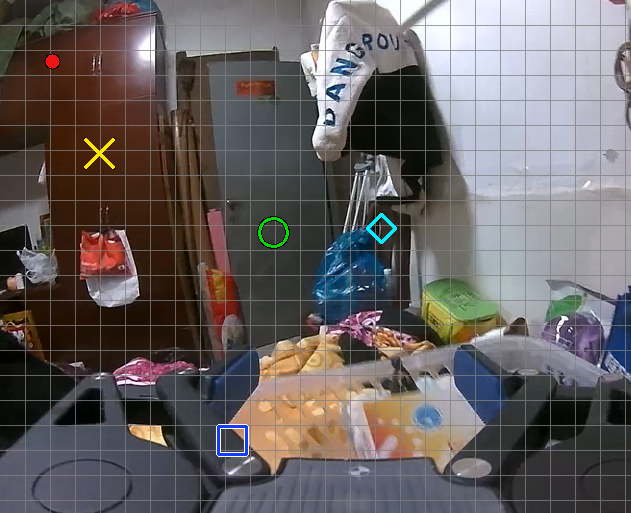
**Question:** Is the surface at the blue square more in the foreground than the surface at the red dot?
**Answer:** Yes

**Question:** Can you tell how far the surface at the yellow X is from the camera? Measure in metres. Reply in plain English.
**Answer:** In this image, the depth of the surface at the yellow X is roughly 2.02 m.

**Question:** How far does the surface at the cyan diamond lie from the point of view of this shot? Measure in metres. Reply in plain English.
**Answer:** The range from the camera to the surface at the cyan diamond is 1.79 m.

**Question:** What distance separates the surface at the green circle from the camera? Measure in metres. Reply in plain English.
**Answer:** From the viewpoint of this photo, the surface at the green circle is 2.68 m away.

